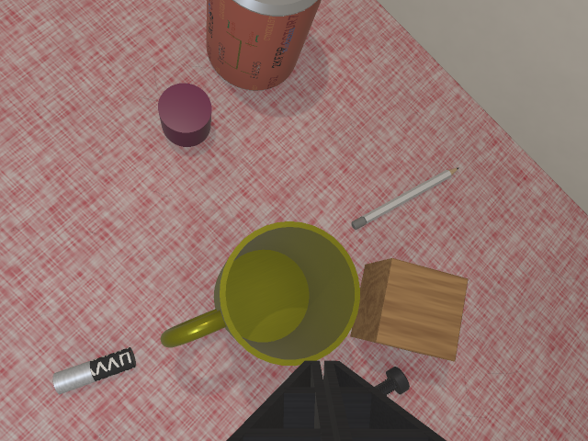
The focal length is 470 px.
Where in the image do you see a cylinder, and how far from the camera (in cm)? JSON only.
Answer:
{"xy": [185, 114], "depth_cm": 33.4}

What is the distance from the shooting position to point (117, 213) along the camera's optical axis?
13.55 inches

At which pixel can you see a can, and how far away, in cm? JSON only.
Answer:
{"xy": [257, 39], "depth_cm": 30.4}

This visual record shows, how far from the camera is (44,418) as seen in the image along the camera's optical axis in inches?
12.33

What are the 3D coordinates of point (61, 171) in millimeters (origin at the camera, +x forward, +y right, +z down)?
(342, -168, -36)

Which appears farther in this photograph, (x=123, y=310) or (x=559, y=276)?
(x=559, y=276)

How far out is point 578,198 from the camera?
76.1 cm

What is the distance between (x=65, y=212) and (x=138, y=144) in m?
0.071

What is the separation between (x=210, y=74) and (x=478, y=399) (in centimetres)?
33.2

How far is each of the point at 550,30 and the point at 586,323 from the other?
0.381 m

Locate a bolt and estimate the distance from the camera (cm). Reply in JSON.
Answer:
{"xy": [394, 382], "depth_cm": 34.7}

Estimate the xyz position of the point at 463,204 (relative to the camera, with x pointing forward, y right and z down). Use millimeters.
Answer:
(399, 143, -14)

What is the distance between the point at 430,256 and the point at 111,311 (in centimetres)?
24.7

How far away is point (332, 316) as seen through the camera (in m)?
0.281

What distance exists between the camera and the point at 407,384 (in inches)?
13.57

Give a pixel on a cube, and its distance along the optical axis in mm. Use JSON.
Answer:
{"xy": [411, 308], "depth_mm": 315}

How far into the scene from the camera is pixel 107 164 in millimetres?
349

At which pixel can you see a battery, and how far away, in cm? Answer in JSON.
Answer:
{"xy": [94, 370], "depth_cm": 31.1}

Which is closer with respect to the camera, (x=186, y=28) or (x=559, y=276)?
(x=186, y=28)

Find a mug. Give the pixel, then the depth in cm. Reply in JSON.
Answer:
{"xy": [281, 296], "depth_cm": 35.3}

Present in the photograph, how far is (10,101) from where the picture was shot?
13.51 inches

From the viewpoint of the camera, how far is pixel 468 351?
14.86 inches

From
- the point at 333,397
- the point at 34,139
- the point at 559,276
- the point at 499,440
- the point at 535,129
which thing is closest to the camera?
the point at 333,397
